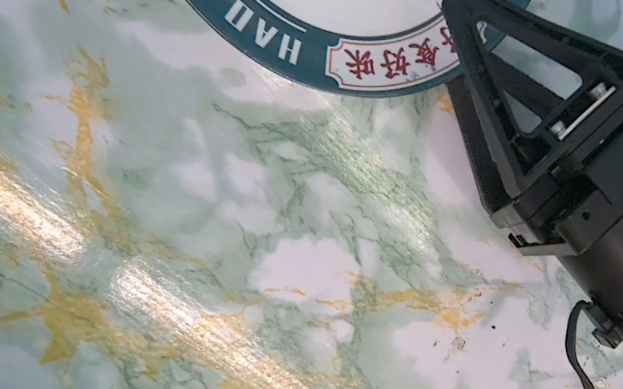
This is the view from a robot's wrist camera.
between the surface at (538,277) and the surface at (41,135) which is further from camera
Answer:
The surface at (538,277).
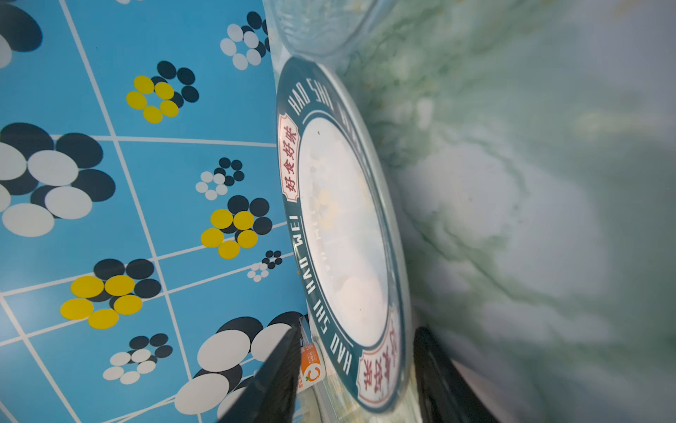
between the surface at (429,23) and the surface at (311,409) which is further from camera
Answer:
The surface at (311,409).
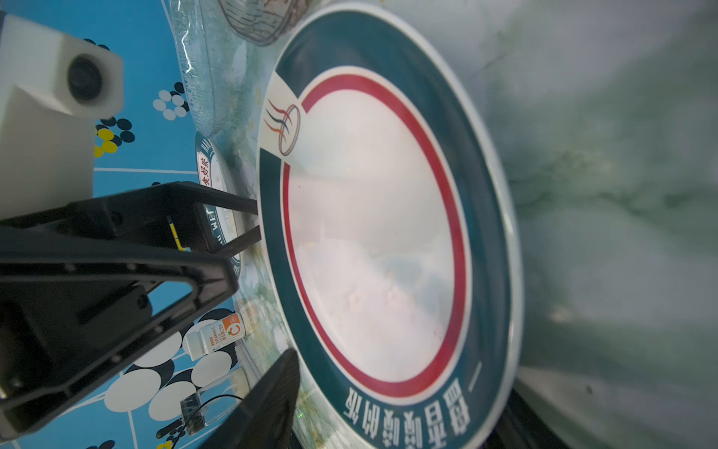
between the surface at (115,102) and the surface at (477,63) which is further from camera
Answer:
The surface at (115,102).
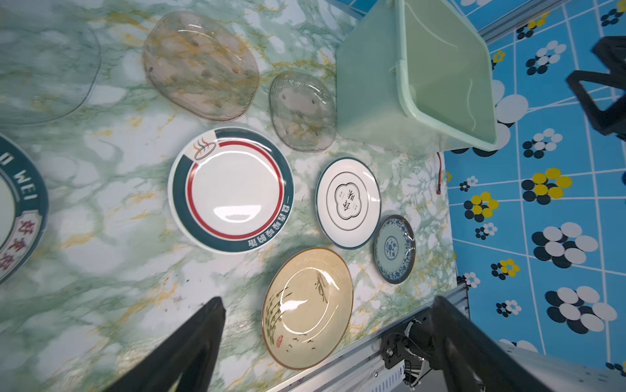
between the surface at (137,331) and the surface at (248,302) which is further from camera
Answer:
The surface at (248,302).
